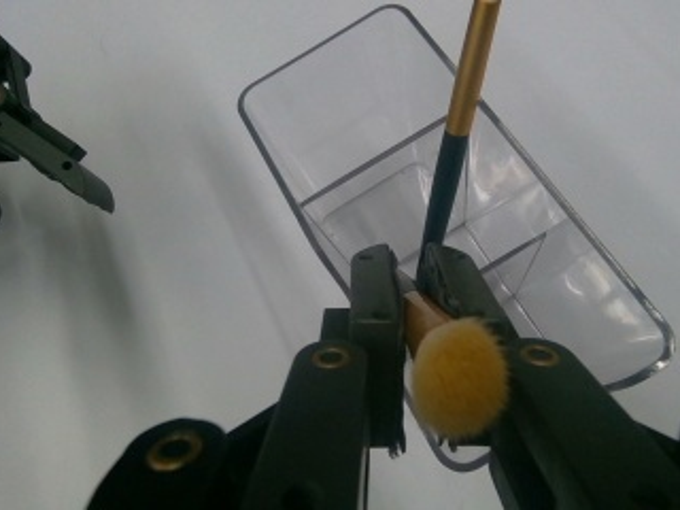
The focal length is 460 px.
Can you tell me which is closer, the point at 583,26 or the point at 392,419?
the point at 392,419

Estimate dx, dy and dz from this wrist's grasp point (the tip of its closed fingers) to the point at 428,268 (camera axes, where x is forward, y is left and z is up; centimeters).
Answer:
(0.1, -0.6, 0.3)

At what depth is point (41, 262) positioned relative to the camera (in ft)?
0.915

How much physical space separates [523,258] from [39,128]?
17.0 centimetres

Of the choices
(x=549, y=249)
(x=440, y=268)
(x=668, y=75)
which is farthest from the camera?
(x=668, y=75)

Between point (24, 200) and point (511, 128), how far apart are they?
291 mm

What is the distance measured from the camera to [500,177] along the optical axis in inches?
5.52

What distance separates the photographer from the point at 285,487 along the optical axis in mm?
49

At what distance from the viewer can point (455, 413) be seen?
0.196 feet

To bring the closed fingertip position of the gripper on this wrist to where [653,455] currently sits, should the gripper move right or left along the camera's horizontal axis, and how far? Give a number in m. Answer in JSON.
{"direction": "right", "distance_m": 0.019}

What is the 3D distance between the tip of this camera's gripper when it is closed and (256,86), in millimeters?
81

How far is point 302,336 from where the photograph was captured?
0.743ft

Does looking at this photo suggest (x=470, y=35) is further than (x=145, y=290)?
No

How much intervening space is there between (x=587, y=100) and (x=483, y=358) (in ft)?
0.710

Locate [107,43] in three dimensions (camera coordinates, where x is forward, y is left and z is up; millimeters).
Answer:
(319, 156, 142)

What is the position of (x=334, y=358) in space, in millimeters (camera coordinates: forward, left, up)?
(73, 1, -16)

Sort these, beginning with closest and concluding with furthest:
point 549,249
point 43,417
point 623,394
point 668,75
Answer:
1. point 549,249
2. point 623,394
3. point 668,75
4. point 43,417

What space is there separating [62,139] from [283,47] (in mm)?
157

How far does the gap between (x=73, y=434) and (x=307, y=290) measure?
140 mm

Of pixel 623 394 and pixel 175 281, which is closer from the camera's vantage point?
pixel 623 394

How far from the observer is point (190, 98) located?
0.289m

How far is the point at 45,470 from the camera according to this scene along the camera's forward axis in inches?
9.42

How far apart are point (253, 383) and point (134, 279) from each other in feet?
0.303

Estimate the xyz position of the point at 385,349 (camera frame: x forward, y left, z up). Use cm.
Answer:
(7.9, -0.8, -1.6)

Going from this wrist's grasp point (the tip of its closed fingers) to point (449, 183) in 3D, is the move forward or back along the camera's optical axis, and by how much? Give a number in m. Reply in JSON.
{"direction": "forward", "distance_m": 0.028}

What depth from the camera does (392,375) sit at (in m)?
0.079

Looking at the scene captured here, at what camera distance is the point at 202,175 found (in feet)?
0.885
